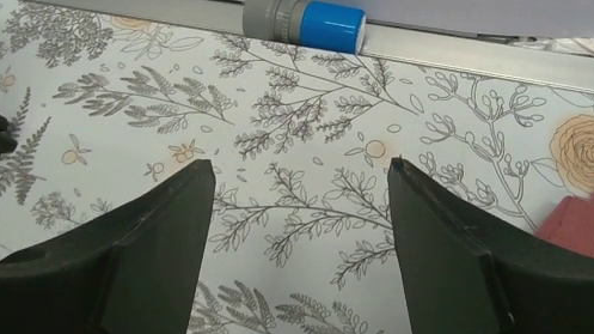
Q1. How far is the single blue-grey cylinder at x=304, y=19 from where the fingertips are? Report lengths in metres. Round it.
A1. 0.12 m away.

